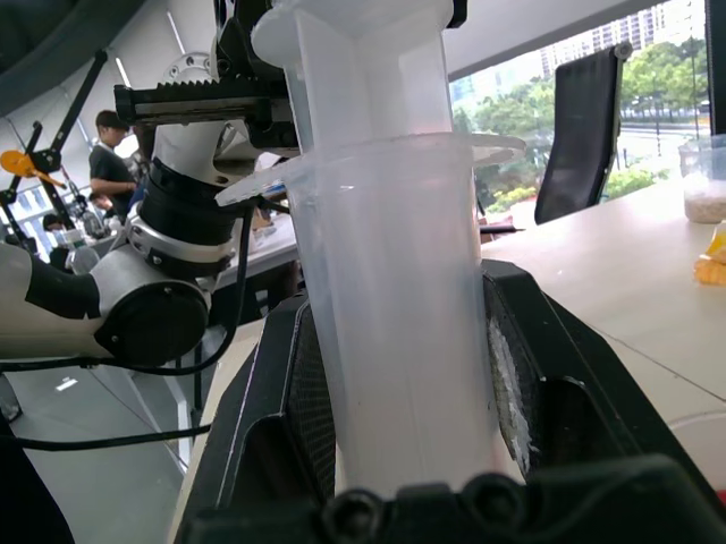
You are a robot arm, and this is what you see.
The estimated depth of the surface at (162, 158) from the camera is 10.3 in.
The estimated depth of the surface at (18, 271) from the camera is 10.3 in.
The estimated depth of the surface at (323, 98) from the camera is 3.0 in.
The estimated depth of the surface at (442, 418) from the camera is 3.2 in.
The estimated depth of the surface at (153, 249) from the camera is 11.1 in.
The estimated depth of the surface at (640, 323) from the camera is 16.5 in.
